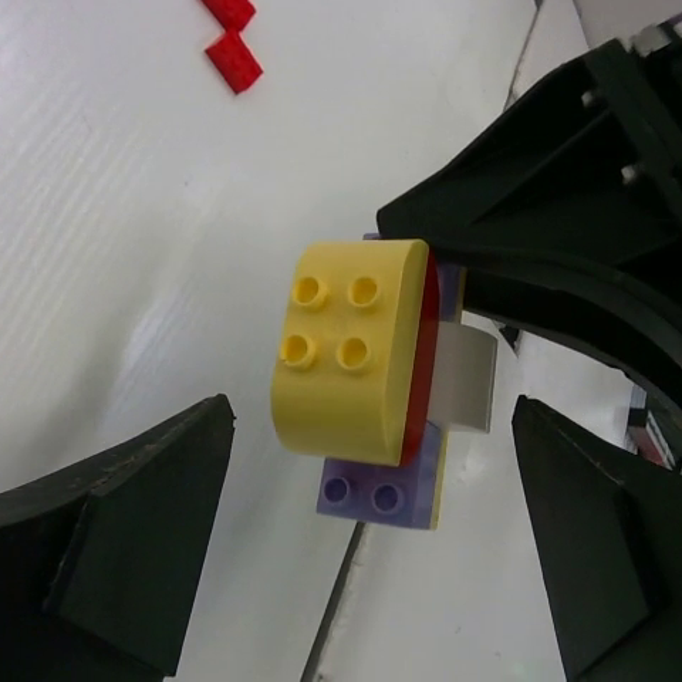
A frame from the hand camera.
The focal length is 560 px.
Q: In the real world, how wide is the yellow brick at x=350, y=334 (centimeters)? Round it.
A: About 3 centimeters across.
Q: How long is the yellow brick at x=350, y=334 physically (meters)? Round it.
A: About 0.06 meters, I think.
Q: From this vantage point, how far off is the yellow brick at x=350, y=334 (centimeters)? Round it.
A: Around 14 centimeters.
